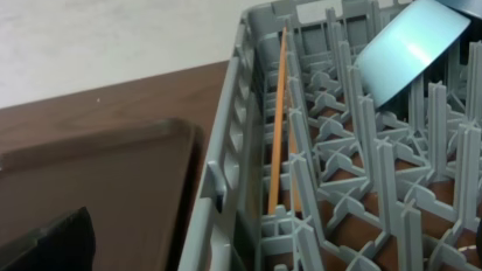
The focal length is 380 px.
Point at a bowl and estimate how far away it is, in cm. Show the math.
Location: (418, 36)
Endpoints: (366, 88), (447, 7)
Apparent size = √((447 − 366)² + (88 − 7)²) = 115 px
Actual size ≈ 9.9 cm
Distance from the camera = focal length × actual size / apparent size = 380 × 9.9 / 115 = 32.7 cm
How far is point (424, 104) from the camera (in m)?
0.346
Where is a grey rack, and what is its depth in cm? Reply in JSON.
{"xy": [474, 144], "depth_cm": 23.1}
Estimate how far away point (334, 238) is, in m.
0.280
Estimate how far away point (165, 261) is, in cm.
29.6
